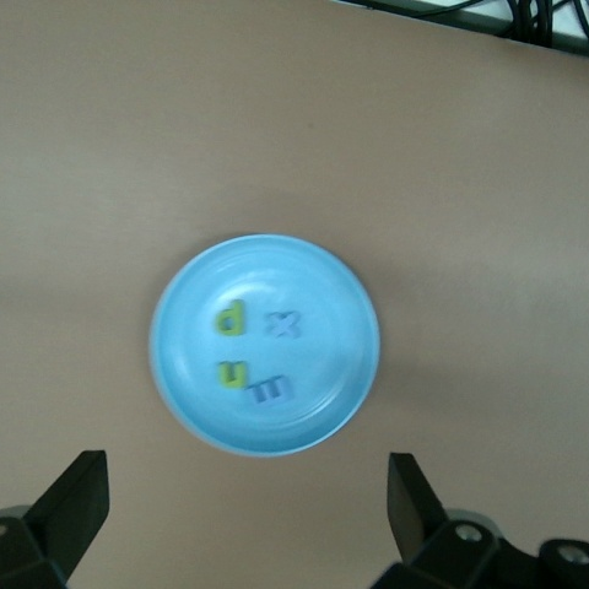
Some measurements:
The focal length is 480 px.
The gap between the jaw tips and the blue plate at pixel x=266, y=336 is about 11.0 inches.
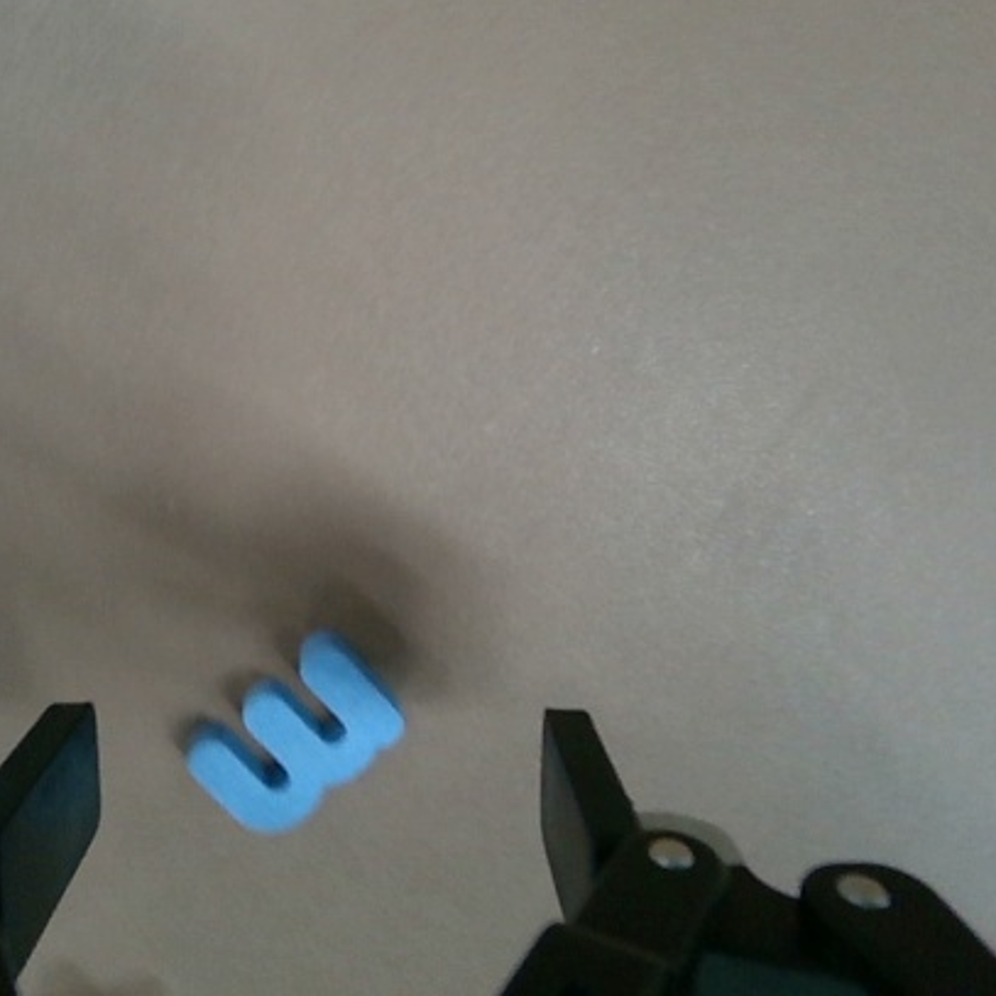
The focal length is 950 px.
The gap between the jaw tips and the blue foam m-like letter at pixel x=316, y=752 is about 0.4 inches.
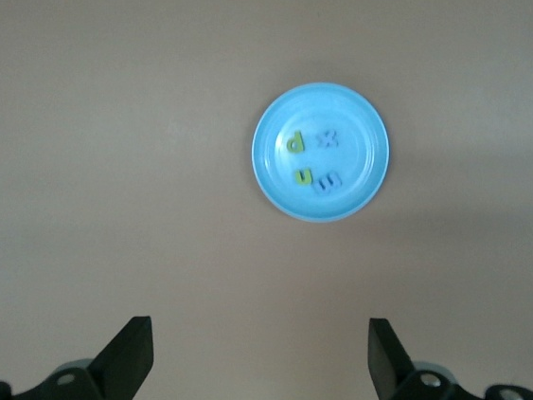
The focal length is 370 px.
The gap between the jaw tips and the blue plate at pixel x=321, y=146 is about 16.6 inches.
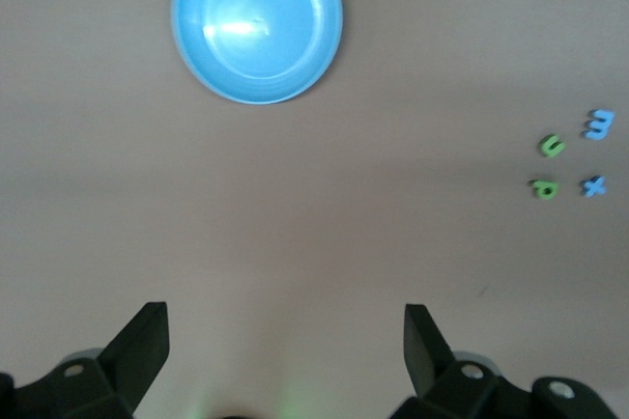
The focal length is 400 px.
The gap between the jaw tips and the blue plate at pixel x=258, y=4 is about 16.7 inches.
